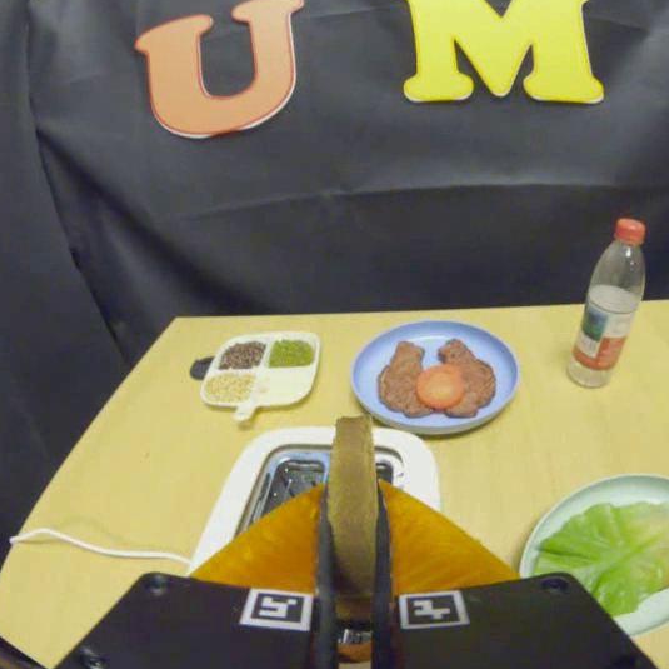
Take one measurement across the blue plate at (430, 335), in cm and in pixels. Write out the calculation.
Physical span ≈ 20.9 cm
Edges: (352, 377), (518, 377)
Span in the image = 518 - 352 = 166 px
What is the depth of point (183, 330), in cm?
67.5
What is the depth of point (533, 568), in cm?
24.1
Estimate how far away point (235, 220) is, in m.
0.690
